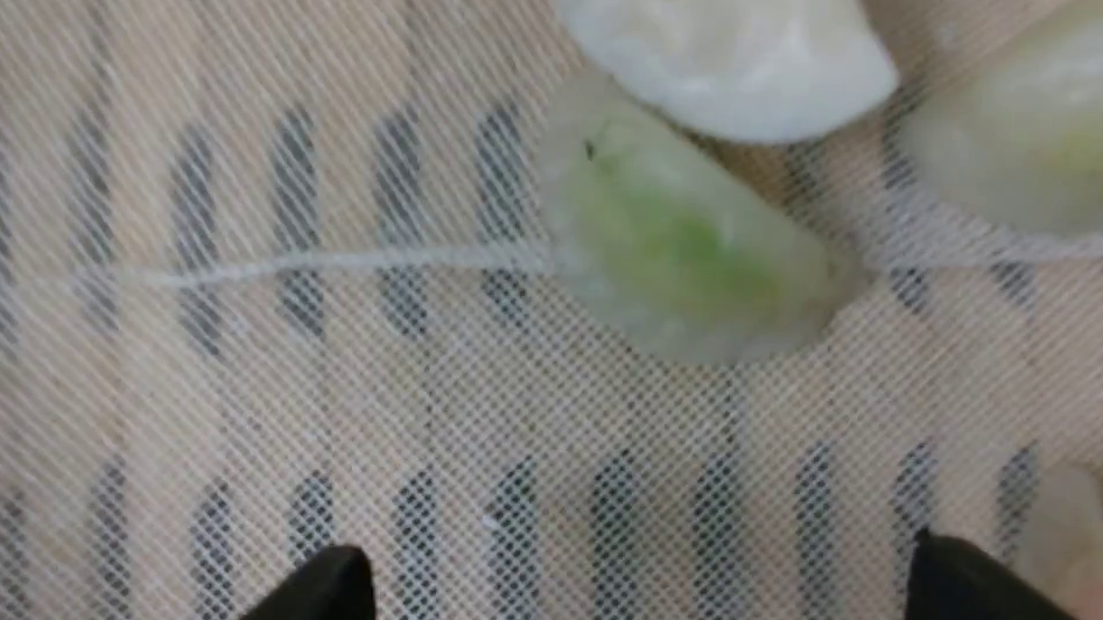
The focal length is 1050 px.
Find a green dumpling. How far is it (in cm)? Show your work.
Location: (685, 245)
Edges: (538, 152), (805, 345)
Span in pixels = √((805 − 538)² + (345 − 152)²) = 329 px
Actual span ≈ 4.1 cm
Distance = focal length × actual span ÷ span in pixels = 1050 × 4.1 ÷ 329 = 13.1 cm
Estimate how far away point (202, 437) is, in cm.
13.1
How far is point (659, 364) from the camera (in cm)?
13.4
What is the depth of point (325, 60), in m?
0.130
